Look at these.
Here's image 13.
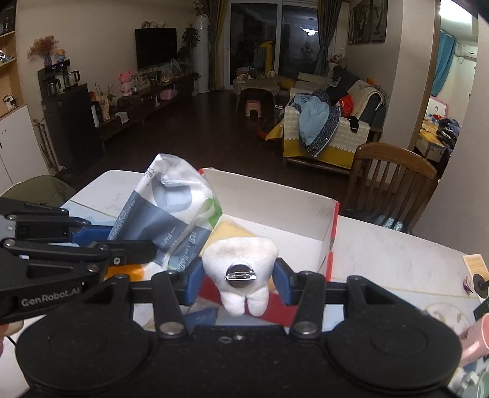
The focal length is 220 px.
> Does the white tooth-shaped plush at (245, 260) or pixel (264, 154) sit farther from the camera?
pixel (264, 154)
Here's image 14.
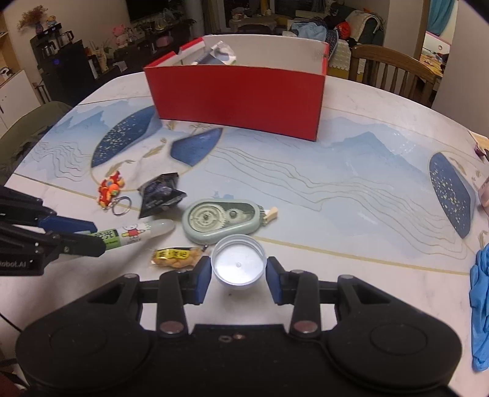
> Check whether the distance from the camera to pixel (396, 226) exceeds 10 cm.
yes
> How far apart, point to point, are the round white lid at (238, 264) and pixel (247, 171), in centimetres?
16
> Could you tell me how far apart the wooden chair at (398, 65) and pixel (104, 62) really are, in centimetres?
285
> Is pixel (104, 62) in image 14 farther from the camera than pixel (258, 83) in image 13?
no
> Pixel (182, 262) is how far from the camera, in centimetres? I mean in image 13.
18
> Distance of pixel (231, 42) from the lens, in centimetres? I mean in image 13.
377
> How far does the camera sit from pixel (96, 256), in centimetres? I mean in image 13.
11
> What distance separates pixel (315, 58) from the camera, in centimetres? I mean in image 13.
353
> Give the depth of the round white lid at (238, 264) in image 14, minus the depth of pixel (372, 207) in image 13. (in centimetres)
-85
